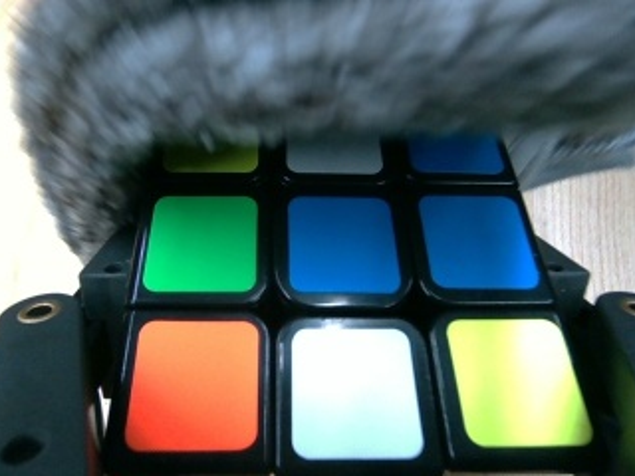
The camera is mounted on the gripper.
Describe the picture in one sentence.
A black puzzle cube with green, blue, orange, white and yellow tiles sits between dark gripper parts, with something grey and fuzzy covering the top of the view.

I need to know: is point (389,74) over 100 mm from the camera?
nope

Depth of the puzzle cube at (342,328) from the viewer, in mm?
That's 65 mm.

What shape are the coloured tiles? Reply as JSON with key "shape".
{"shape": "rounded square"}

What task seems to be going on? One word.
Grasping

